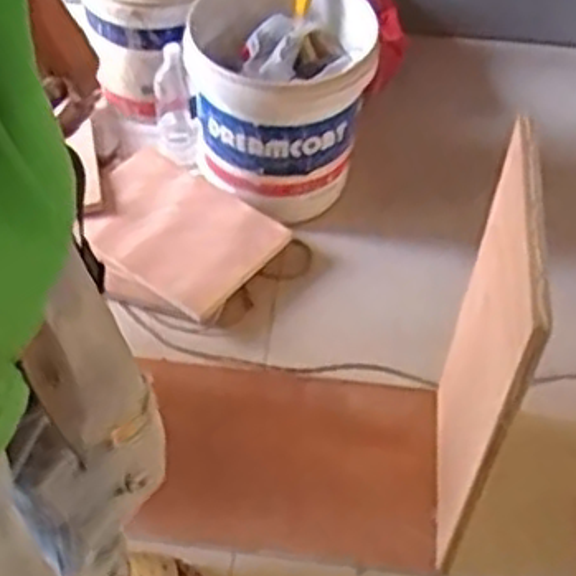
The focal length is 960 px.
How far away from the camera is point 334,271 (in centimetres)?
163.8

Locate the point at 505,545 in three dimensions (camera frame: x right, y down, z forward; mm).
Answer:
(306, 363, 1352)

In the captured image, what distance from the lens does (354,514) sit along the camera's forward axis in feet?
4.354

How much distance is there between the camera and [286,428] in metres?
1.434

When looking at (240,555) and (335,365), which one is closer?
(240,555)

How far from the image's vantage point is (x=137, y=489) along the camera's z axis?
3.001 ft

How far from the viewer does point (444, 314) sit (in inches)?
61.89

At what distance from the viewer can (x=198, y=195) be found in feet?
5.468

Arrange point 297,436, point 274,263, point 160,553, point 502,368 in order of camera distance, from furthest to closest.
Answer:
point 274,263 > point 297,436 > point 160,553 > point 502,368

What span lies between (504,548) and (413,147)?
88.4cm

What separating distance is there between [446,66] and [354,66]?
0.482 metres

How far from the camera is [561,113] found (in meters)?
1.883

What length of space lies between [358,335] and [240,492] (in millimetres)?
352

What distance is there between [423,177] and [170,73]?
0.553 m

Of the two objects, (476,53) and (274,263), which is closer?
(274,263)

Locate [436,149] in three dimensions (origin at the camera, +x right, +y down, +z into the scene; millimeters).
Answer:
(292, -272, 1943)

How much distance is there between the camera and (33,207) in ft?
1.381

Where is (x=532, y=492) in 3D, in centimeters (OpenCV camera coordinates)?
(34.6, 29.2, 137.2)

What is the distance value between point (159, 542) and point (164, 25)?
2.849ft

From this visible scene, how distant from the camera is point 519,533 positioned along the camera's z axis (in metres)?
1.357

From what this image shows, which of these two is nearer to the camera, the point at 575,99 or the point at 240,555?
the point at 240,555

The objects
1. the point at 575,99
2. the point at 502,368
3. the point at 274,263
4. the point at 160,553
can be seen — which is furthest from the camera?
the point at 575,99

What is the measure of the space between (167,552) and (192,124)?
2.695 ft
